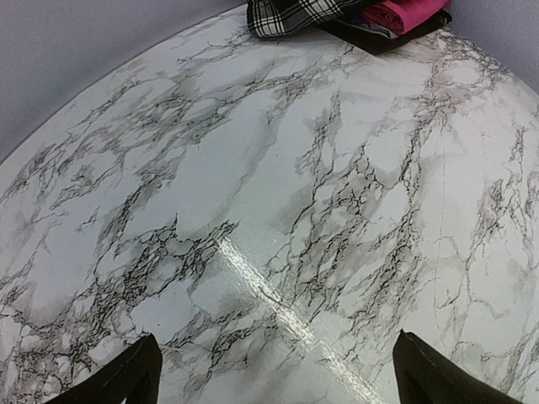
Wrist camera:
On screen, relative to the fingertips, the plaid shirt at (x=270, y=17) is higher.
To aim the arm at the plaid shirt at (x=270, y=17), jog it 0.8 centimetres left and 18.5 centimetres up.
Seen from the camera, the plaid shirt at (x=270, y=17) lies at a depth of 32.3 centimetres.
